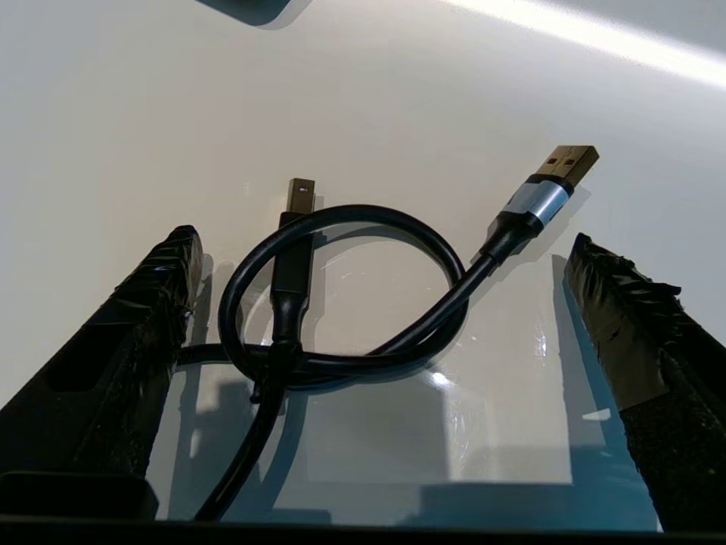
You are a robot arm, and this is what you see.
Can you tell how far the surface at (70, 235) is from the camera? [meters] Number only.
0.135

How far away does the surface at (240, 356) sit from the point where this was shot? [meters] Number only.
0.120

Who is nearer to the camera, the surface at (710, 303) or the surface at (299, 377)?
surface at (299, 377)

Estimate the real-world distance between the surface at (299, 377) and the surface at (483, 29). [meters] Number only.
0.140

What is the depth value of the surface at (483, 29)? [meters] Number only.
0.177

What's the depth to the surface at (54, 192)? [meters] Number only.
0.137

